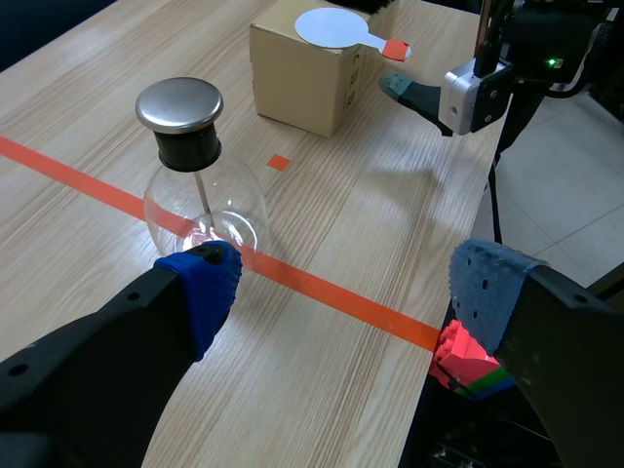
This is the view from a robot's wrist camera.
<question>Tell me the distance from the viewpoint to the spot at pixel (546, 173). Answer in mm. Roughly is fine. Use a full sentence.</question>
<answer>Along the camera's viewing axis, the spot at pixel (546, 173) is 1445 millimetres out.</answer>
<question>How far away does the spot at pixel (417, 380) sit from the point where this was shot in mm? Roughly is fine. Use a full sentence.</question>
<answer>Along the camera's viewing axis, the spot at pixel (417, 380) is 289 millimetres out.</answer>
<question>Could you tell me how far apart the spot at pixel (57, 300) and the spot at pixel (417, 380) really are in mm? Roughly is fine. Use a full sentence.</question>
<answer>The straight-line distance between the spot at pixel (57, 300) and the spot at pixel (417, 380) is 297 millimetres.</answer>
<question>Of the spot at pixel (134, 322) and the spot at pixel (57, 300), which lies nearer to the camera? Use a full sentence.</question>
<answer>Comparing how far the spot at pixel (134, 322) and the spot at pixel (57, 300) are from the camera, the nearer is the spot at pixel (134, 322).</answer>
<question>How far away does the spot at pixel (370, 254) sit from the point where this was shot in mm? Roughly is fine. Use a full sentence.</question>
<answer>The z-distance from the camera to the spot at pixel (370, 254) is 348 millimetres.</answer>
